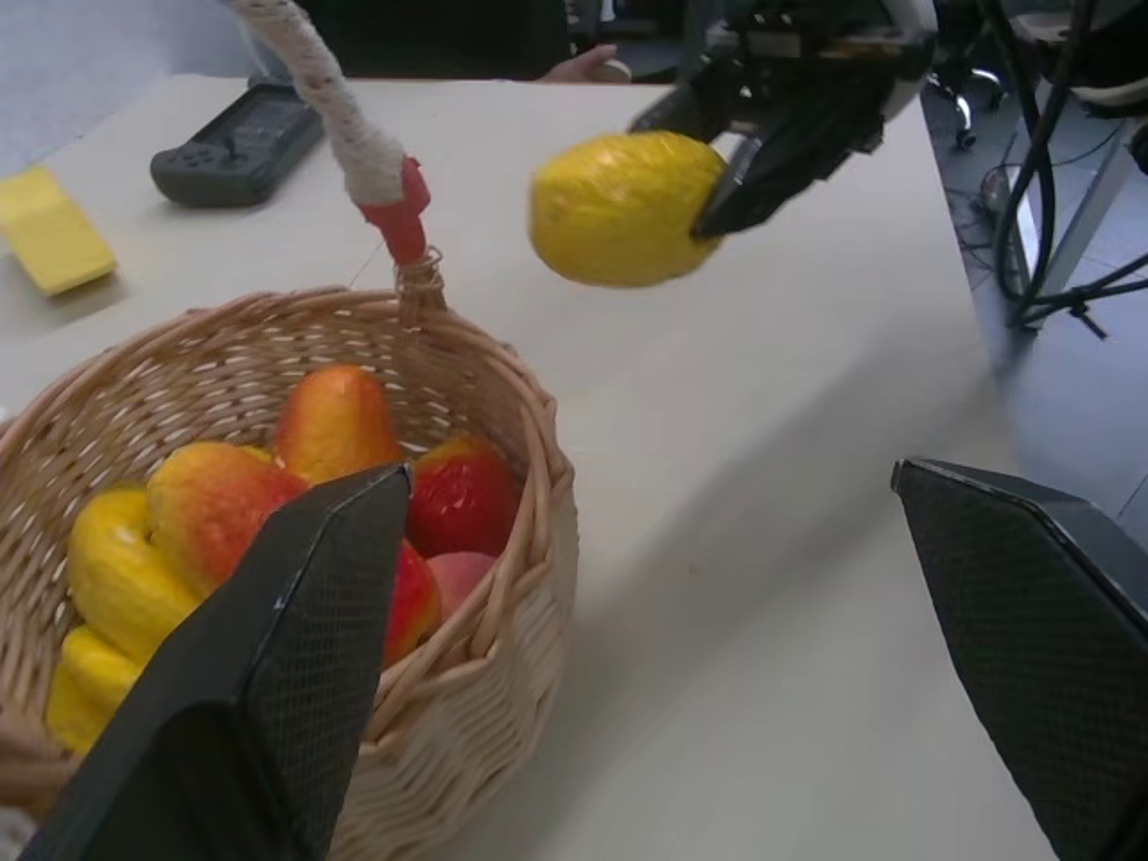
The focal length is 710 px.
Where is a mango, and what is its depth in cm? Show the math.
Location: (336, 431)
Endpoints: (276, 438), (389, 406)
Size in the image = √((389 - 276)² + (438 - 406)²) = 117 px
Actual size ≈ 4.3 cm
Distance from the camera = focal length · actual size / size in the image = 710 · 4.3 / 117 = 26.1 cm
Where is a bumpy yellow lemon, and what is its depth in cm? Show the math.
Location: (616, 205)
Endpoints: (531, 208), (700, 208)
Size in the image = 700 - 531 = 169 px
Actual size ≈ 5.2 cm
Distance from the camera = focal length · actual size / size in the image = 710 · 5.2 / 169 = 21.8 cm
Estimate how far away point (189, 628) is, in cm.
6.4
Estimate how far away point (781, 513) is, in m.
0.320
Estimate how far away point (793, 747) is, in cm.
24.8
